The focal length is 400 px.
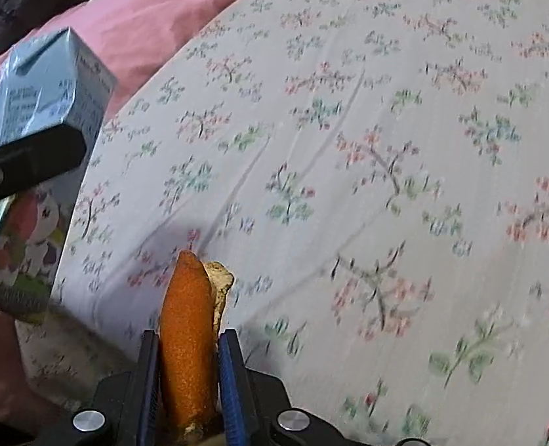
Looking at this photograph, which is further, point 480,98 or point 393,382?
point 480,98

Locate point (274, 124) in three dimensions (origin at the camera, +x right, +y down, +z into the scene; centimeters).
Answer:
(0.2, -7.3, 29.7)

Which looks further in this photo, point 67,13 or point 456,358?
point 67,13

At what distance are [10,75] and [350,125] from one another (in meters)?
0.211

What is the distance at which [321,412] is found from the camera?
0.500 feet

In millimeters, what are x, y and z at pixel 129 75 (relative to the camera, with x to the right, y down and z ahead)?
(-158, -171, 419)

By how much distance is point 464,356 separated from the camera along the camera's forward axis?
0.150 meters

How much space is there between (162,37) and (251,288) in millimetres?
386

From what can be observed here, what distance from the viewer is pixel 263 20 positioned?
43.9cm

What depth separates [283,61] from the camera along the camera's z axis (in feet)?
1.180

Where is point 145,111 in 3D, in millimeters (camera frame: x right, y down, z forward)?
(-122, -110, 369)

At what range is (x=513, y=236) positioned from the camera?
0.180m

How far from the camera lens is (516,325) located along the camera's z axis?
0.493 feet

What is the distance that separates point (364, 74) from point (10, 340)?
1.318ft

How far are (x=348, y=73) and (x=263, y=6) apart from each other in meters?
0.229

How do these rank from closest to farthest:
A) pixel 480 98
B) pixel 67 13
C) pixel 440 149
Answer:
pixel 440 149
pixel 480 98
pixel 67 13

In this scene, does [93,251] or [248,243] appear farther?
[93,251]

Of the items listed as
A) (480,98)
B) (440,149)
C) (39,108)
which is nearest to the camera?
(39,108)

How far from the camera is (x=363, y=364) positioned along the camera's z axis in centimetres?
16.1

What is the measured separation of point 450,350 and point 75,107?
0.181 meters

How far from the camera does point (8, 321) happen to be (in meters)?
0.313

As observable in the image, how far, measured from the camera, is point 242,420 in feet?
0.255

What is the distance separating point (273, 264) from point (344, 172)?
0.245ft
